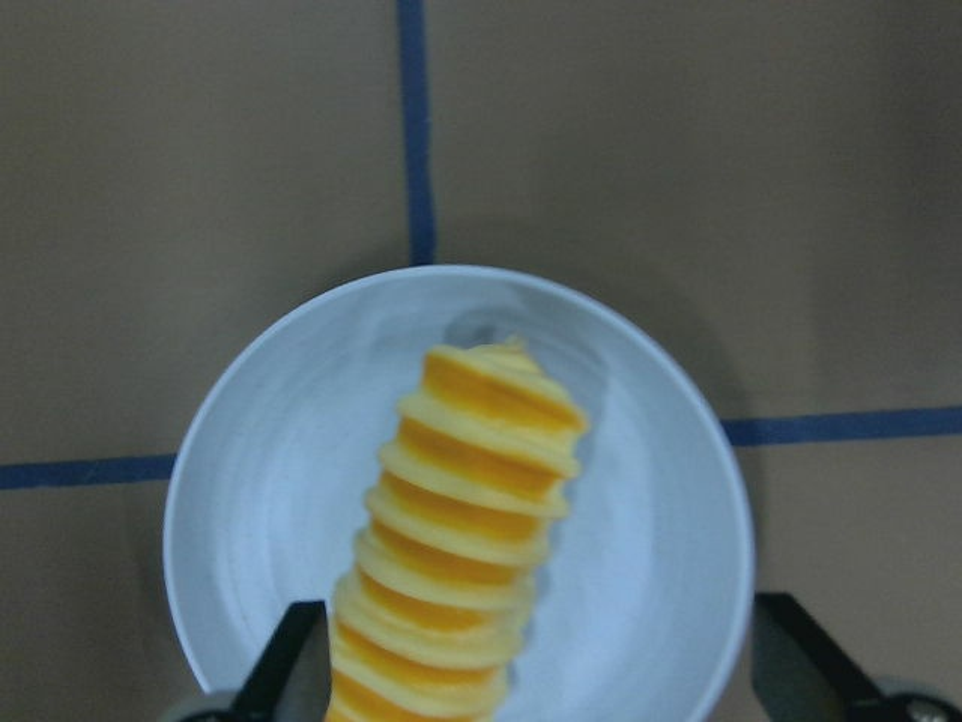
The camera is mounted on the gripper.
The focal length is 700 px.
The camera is 264 mm above the table.
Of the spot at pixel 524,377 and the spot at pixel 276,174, the spot at pixel 524,377 is higher.
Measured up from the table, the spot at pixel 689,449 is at 23 mm.
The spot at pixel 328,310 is 25 mm above the table.
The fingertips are 109 mm off the table.
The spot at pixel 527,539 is 41 mm above the table.
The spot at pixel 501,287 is 27 mm above the table.
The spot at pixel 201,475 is 20 mm above the table.
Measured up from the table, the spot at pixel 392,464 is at 47 mm.
